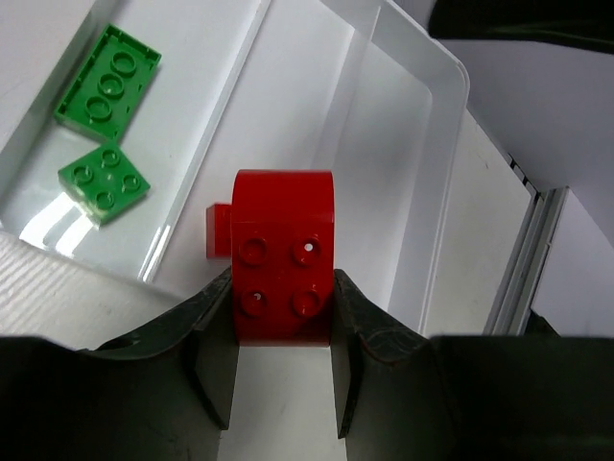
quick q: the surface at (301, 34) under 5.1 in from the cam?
no

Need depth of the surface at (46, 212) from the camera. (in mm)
194 mm

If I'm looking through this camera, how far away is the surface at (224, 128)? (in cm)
25.1 cm

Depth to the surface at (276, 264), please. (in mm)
119 mm

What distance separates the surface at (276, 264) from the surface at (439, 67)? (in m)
0.299 m

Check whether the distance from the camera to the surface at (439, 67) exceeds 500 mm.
no

